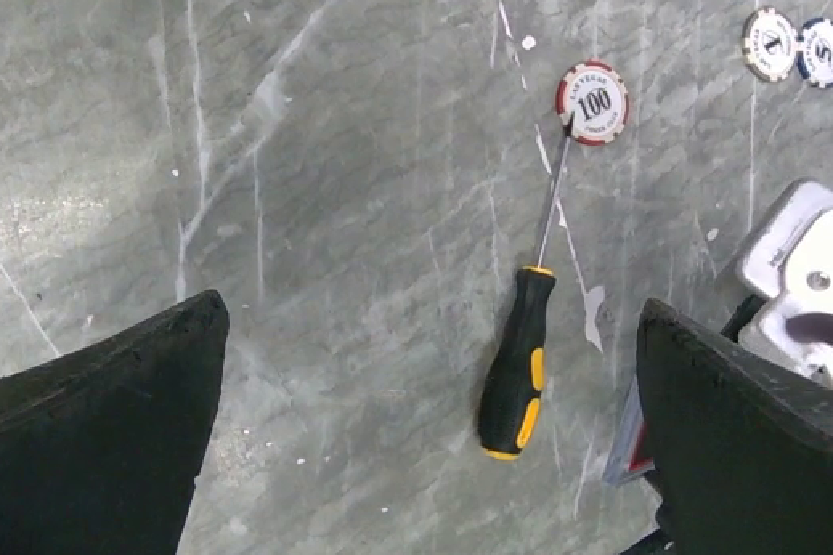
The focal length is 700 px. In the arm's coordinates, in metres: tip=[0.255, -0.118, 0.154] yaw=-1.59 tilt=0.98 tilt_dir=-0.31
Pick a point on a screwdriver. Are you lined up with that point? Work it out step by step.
Screwdriver: at (514, 382)
Spot straight below the gripper: (303, 279)
Gap right in the picture ≈ 0.087 m
Gap up in the picture ≈ -0.043 m
Picture right, in the arm's axes = (cos(yaw), sin(yaw)) = (cos(-1.59), sin(-1.59)) = (-0.019, -1.000)
Picture up, in the arm's axes = (-sin(yaw), cos(yaw)) = (1.000, -0.019)
Move = gap right × picture right + gap up × picture up = 0.087 × (-0.019, -1.000) + (-0.043) × (1.000, -0.019) = (-0.045, -0.086) m
New position = tip + move = (0.255, -0.118) + (-0.045, -0.086) = (0.210, -0.204) m
Distance to move = √((-0.045)² + (-0.086)²) = 0.097 m
Lined up (within 0.02 m)? 0.097 ≥ 0.02, so no
